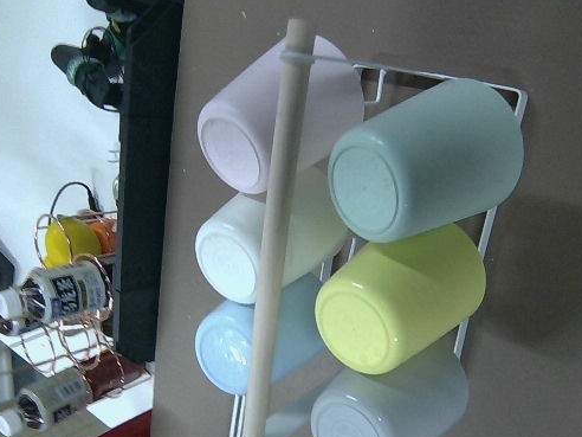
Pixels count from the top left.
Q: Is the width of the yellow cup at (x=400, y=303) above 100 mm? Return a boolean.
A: false
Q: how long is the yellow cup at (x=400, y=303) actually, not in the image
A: 98 mm
